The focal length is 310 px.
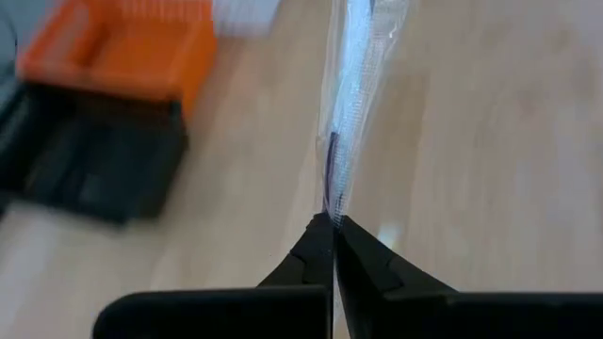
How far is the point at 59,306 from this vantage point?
23.9 centimetres

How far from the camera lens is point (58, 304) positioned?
0.788 ft

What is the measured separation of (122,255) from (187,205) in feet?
0.214

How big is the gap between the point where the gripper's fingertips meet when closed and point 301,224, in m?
0.140

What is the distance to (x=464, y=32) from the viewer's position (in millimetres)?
308

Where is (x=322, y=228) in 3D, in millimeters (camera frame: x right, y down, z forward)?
(6, 17, 93)

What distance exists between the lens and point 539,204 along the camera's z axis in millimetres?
237

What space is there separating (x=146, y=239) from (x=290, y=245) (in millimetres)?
122

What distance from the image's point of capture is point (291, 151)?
0.273m

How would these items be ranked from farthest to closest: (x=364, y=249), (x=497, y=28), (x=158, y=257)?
(x=497, y=28)
(x=158, y=257)
(x=364, y=249)

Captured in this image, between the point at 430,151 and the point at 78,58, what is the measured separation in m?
0.356

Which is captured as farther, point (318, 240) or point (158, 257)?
point (158, 257)

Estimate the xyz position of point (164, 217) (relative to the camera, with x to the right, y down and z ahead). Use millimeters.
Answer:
(-119, 38, 260)

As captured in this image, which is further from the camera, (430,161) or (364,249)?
(430,161)

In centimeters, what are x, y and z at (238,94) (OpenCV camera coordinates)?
(-6.5, -7.7, 30.3)

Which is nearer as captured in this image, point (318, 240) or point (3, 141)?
point (318, 240)

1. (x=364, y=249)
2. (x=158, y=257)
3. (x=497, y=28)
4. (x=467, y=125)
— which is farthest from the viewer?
(x=497, y=28)

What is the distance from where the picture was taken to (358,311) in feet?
0.251

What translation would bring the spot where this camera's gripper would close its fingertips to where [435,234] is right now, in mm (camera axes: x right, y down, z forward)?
(92, 29, 126)

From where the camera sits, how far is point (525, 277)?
218 mm

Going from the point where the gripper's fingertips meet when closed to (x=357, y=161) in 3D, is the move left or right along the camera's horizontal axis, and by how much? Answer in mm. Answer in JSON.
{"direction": "right", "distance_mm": 36}

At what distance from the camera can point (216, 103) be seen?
301 millimetres

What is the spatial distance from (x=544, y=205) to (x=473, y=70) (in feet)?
0.451

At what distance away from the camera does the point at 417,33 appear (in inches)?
12.29

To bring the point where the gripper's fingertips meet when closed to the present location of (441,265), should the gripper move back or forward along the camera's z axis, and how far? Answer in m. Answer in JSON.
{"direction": "forward", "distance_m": 0.117}

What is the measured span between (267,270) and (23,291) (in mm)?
202

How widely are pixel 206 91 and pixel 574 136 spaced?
0.335 metres
